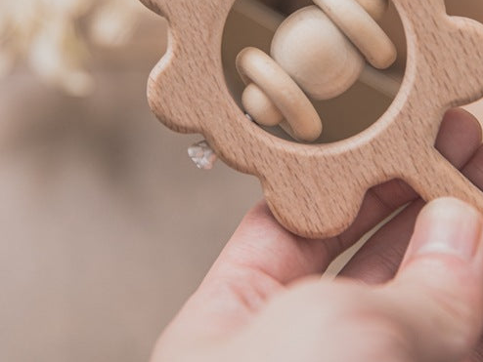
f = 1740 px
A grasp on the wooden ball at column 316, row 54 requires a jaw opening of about 20 millimeters.
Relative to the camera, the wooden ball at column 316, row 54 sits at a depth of 365 millimeters.
